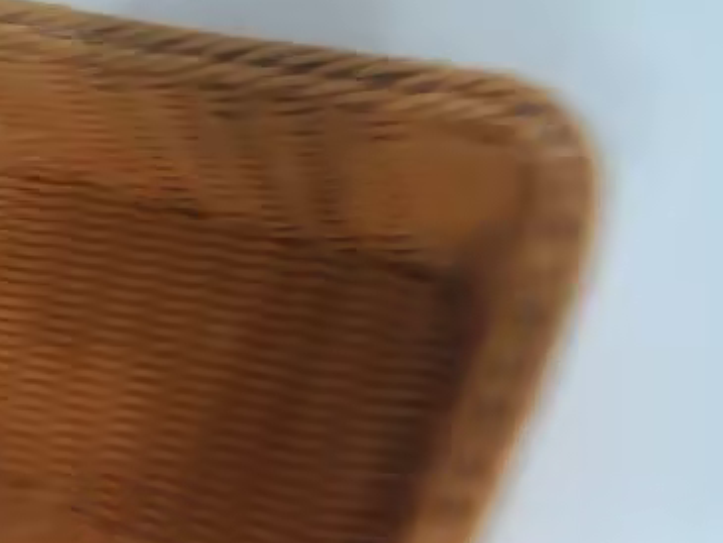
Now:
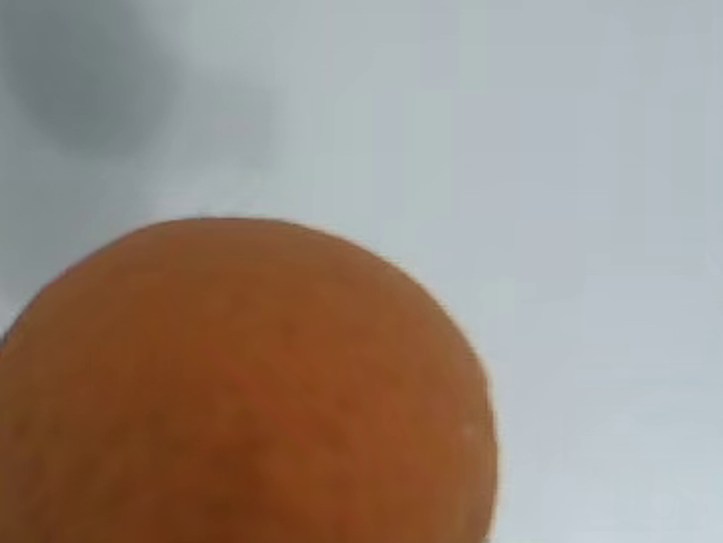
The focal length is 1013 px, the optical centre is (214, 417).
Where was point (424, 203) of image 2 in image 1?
out of view
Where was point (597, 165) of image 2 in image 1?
out of view
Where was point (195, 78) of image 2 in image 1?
out of view
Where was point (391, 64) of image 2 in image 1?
out of view
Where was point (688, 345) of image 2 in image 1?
out of view
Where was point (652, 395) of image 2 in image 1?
out of view
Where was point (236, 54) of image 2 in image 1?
out of view
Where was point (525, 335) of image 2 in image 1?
out of view
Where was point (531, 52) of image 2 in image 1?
out of view
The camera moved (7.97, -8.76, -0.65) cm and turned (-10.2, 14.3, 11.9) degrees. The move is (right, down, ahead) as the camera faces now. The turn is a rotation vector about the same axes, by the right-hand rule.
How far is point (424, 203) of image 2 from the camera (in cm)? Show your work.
Match in image 1: out of view, so can't triangulate
Depth: about 29.6 cm
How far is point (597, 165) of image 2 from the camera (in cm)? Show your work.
Match in image 1: out of view, so can't triangulate
Depth: about 28.7 cm
